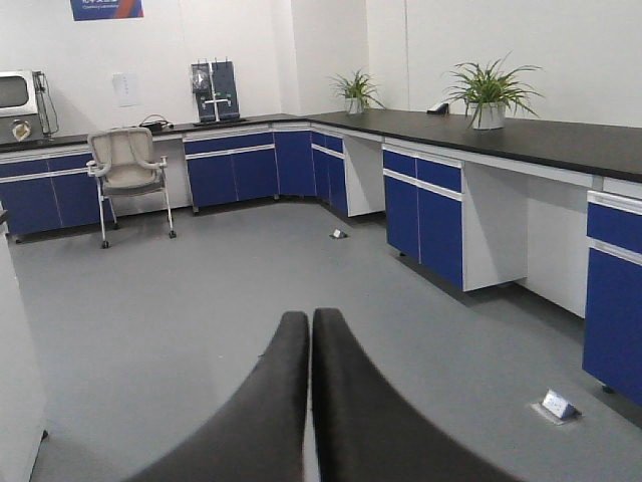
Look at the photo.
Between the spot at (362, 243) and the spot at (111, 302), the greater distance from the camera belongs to the spot at (362, 243).
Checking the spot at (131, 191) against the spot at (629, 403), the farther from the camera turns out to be the spot at (131, 191).
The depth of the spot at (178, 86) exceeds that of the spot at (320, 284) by 1.87 metres.
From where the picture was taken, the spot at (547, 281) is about 2.26 metres away.
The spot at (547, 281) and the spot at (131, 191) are 2.82 metres apart.
